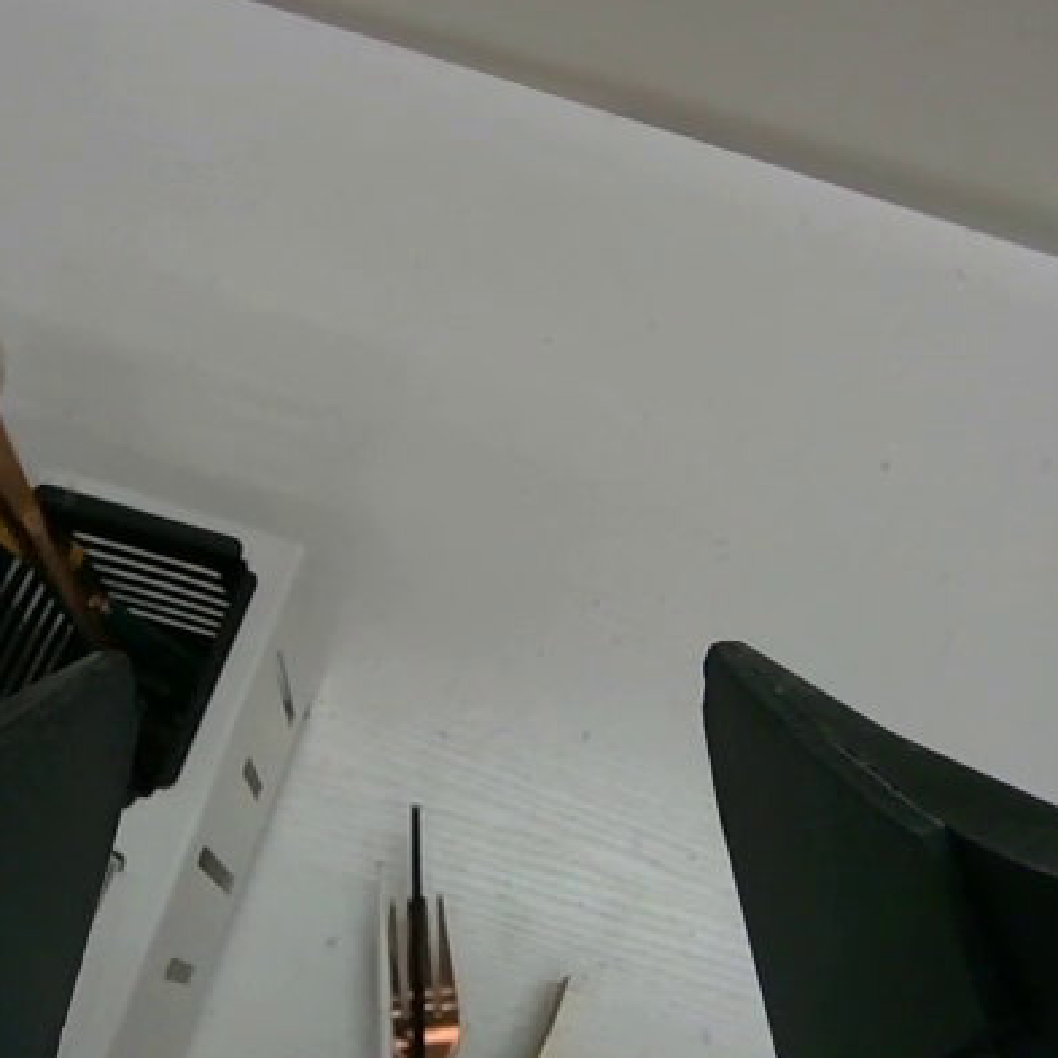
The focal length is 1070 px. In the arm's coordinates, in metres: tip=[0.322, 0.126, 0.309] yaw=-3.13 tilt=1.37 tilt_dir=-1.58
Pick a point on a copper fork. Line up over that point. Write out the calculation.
Copper fork: at (440, 1000)
Spot straight below the gripper: (377, 942)
Offset right in the image ≈ 0.023 m
Offset up in the image ≈ -0.021 m
Image right, in the arm's axes = (cos(yaw), sin(yaw)) = (cos(-3.13), sin(-3.13)) = (-1.000, -0.012)
Image up, in the arm's axes = (-sin(yaw), cos(yaw)) = (0.012, -1.000)
Move = offset right * image right + offset up * image up = 0.023 * (-1.000, -0.012) + (-0.021) * (0.012, -1.000) = (-0.023, 0.021) m
New position = tip + move = (0.322, 0.126) + (-0.023, 0.021) = (0.299, 0.147) m
Length of the move = sqrt((-0.023)^2 + 0.021^2) = 0.031 m
Already lined up (within 0.02 m)? 0.031 >= 0.02, so no
